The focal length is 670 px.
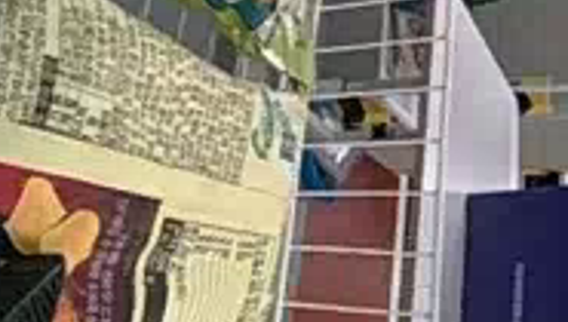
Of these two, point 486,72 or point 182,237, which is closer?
point 182,237

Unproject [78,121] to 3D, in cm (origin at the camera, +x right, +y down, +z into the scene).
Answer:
(-6.1, -1.2, 19.9)

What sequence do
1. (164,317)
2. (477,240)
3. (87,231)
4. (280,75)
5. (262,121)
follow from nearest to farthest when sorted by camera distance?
1. (87,231)
2. (164,317)
3. (262,121)
4. (280,75)
5. (477,240)

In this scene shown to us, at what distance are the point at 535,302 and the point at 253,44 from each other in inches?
33.39

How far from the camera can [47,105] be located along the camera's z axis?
190mm

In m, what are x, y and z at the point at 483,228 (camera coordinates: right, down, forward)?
(0.324, 0.108, 1.080)

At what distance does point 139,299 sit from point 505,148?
47.85 inches

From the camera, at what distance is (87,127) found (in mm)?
202

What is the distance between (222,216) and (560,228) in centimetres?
87.7

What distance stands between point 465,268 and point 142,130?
0.94m

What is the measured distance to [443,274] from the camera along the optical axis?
1.02 metres

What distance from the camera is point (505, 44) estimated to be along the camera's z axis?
2.12 meters

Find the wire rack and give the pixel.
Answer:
(357,127)

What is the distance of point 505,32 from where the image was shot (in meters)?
2.13

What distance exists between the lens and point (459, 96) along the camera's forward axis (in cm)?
113.1

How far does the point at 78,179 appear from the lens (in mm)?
203

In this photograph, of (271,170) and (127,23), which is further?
(271,170)

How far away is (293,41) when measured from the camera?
0.32 metres
